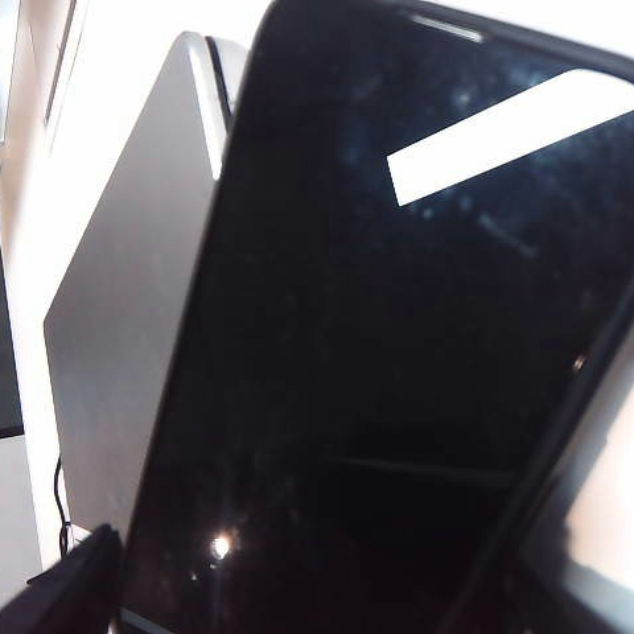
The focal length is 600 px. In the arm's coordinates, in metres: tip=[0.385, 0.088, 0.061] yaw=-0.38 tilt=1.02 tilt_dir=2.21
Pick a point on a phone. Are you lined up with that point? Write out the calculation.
Phone: at (429, 344)
Spot straight below the gripper: (346, 535)
Gap right in the picture: about 0.015 m
Gap up in the picture: about 0.034 m
Picture right, in the arm's axes = (cos(yaw), sin(yaw)) = (cos(-0.38), sin(-0.38)) = (0.929, -0.371)
Picture up, in the arm's axes = (-sin(yaw), cos(yaw)) = (0.371, 0.929)
Move = gap right * picture right + gap up * picture up = 0.015 * (0.929, -0.371) + 0.034 * (0.371, 0.929) = (0.027, 0.026) m
Goal = tip + move = (0.385, 0.088) + (0.027, 0.026) = (0.412, 0.114) m
Length of the move = sqrt(0.027^2 + 0.026^2) = 0.037 m
Lined up (within 0.02 m)? 0.037 >= 0.02, so no
